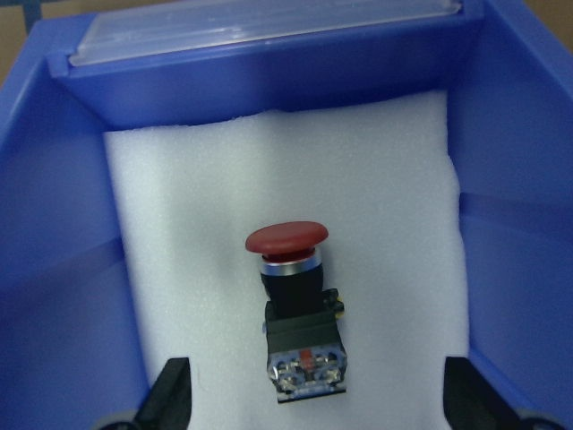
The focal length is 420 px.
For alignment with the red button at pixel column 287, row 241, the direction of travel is left.
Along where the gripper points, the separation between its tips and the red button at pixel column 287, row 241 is 0.023 m.
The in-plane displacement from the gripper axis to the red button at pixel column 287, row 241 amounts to 0.013 m to the left and 0.045 m up.
